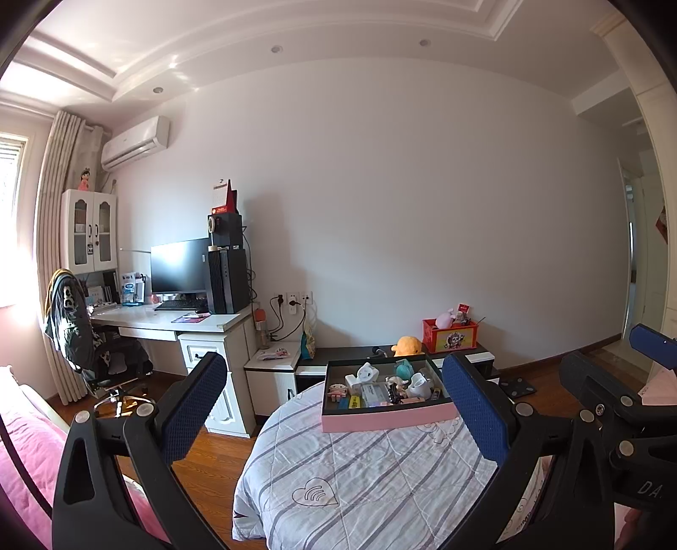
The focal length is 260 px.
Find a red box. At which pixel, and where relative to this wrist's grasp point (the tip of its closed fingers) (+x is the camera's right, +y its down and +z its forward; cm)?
[449, 336], offset (71.2, 32.0, 131.7)

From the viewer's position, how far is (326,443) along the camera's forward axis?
1.376 feet

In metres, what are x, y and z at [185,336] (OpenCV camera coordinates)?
(-0.775, 0.310, 1.199)

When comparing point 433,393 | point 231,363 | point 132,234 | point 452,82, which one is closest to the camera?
point 433,393

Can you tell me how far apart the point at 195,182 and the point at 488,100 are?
2441mm

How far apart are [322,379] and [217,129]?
1.920m

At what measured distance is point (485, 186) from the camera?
1560mm

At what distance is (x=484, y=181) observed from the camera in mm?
1557

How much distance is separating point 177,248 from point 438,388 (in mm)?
1730

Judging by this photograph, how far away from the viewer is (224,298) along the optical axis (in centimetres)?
138.5

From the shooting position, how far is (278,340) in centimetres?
169.1

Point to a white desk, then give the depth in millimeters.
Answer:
(169, 323), 1252 millimeters

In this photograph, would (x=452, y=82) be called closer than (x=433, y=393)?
No

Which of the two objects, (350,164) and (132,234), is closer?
(350,164)

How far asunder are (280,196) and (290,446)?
60.26 inches

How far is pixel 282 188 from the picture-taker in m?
1.645

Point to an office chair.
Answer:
(97,356)

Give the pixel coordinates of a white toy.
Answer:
(367, 373)

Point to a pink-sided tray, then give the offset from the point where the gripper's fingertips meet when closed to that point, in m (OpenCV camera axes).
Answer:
[386,421], offset (0.107, 0.247, 0.320)

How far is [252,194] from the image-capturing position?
1659 millimetres

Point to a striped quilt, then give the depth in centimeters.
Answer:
[364, 478], 32.2 centimeters

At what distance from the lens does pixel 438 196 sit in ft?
5.220

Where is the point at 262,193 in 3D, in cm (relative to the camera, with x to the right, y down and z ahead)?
(-47.3, -57.2, 165.5)
